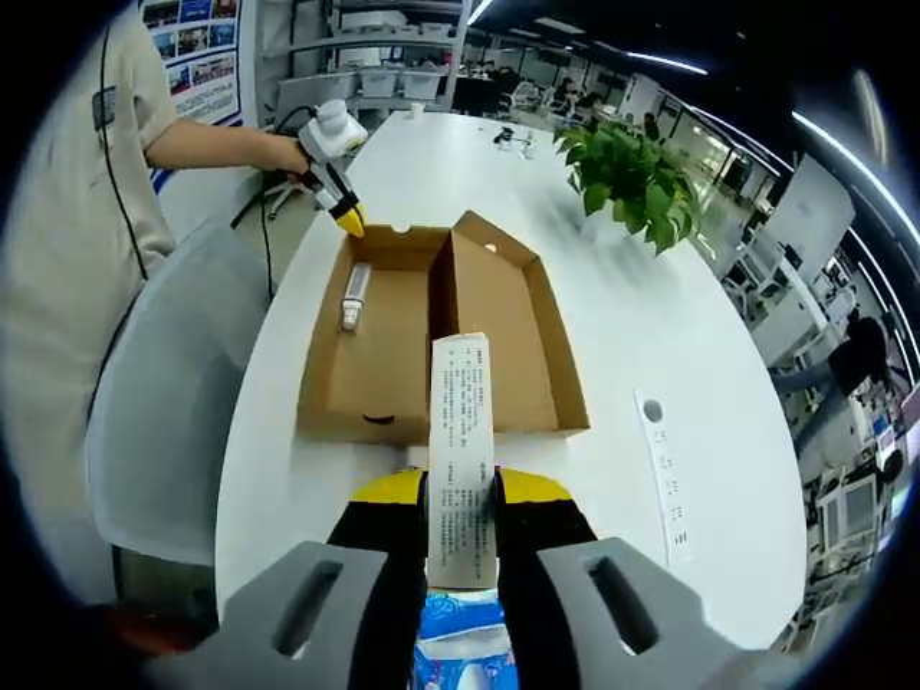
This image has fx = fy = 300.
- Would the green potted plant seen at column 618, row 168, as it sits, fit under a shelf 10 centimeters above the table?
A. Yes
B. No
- B
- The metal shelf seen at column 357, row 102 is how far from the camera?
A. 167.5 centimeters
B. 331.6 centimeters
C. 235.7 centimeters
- A
